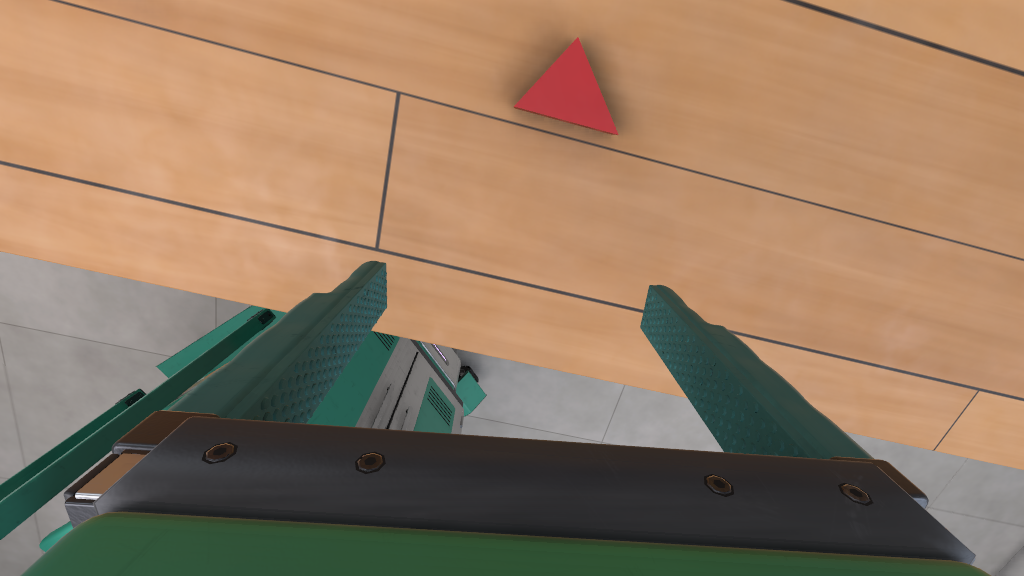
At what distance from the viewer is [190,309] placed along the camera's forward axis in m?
1.168

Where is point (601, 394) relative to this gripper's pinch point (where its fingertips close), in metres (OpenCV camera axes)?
(0.272, 0.323, 1.071)

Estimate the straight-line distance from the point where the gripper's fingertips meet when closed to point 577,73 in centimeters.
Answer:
16.6

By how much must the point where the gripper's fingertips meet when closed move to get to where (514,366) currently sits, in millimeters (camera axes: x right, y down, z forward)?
(5, 230, 1033)

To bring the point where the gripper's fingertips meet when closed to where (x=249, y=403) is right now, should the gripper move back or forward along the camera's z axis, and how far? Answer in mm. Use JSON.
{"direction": "back", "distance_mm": 112}

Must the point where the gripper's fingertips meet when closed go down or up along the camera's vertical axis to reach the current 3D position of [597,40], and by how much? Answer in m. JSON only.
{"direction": "up", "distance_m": 0.175}

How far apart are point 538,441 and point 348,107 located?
0.302m

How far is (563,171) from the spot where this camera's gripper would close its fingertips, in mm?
149

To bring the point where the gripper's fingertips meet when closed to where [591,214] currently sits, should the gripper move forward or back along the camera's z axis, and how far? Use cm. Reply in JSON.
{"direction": "forward", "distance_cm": 12.3}

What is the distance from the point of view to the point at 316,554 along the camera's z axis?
5.2cm

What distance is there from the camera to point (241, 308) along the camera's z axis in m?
1.168

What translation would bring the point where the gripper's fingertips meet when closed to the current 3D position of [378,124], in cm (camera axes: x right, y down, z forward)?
(-10.1, -12.4, 9.8)

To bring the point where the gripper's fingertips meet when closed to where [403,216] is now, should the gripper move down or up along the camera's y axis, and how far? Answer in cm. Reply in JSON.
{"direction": "up", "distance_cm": 6.1}

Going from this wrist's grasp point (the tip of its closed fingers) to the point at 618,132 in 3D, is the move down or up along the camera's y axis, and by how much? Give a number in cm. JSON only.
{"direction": "up", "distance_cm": 11.9}

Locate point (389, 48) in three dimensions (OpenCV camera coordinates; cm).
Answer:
(-8.5, -16.6, 28.9)

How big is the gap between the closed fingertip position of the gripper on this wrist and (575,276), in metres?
0.150

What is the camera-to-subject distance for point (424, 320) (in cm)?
36.2

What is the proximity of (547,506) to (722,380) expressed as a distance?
0.095 m

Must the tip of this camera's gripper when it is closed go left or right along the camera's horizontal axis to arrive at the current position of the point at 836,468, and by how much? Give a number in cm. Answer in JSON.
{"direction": "right", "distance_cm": 5.8}

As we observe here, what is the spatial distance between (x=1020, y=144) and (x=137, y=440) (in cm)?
53.1
